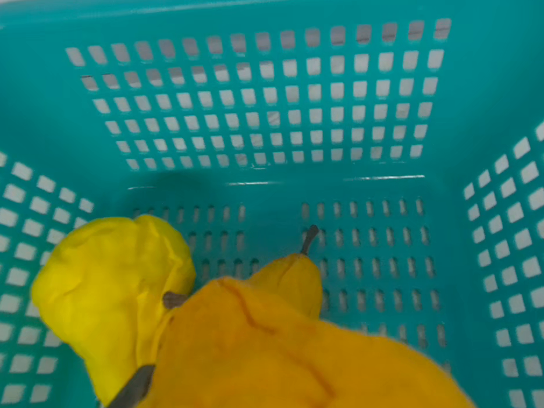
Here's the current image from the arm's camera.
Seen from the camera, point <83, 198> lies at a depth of 219 mm.
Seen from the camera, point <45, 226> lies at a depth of 196 mm.
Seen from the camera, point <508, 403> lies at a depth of 169 mm.
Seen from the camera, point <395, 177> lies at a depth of 220 mm.
